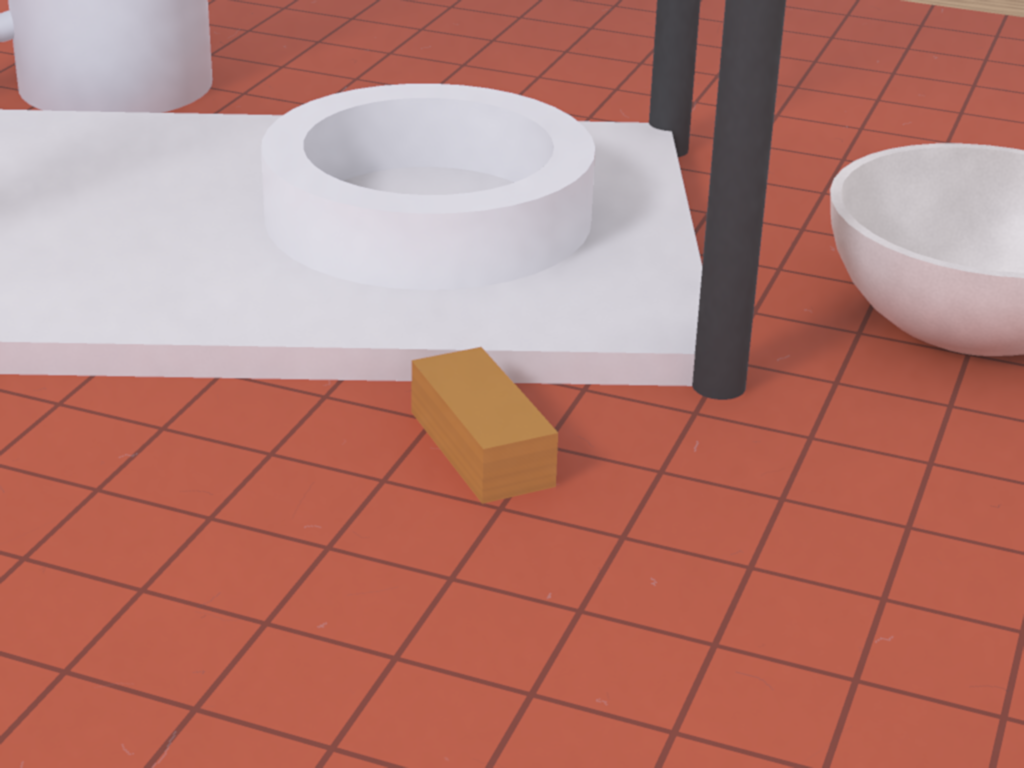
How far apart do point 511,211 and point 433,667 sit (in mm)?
168

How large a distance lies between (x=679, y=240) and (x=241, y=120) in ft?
0.554

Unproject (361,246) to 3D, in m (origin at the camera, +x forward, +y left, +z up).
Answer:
(0.518, 0.043, 0.039)

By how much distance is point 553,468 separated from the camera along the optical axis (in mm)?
450

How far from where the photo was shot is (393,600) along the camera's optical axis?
16.18 inches

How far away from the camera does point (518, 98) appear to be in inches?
23.15

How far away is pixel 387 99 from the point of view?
0.584 meters

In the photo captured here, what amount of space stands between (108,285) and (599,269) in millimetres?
142

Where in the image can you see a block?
(484,424)

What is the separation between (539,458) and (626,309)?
0.272 ft

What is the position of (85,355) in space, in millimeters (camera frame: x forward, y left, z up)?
(492, 115, 8)

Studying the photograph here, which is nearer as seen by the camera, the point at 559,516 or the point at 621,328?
the point at 559,516

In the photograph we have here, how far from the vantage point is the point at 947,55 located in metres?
0.734

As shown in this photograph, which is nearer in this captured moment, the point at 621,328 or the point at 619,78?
the point at 621,328

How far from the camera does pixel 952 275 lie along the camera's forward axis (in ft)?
1.579

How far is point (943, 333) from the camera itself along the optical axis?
1.638ft

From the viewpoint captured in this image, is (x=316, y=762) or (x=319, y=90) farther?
(x=319, y=90)

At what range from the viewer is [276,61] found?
0.708 meters
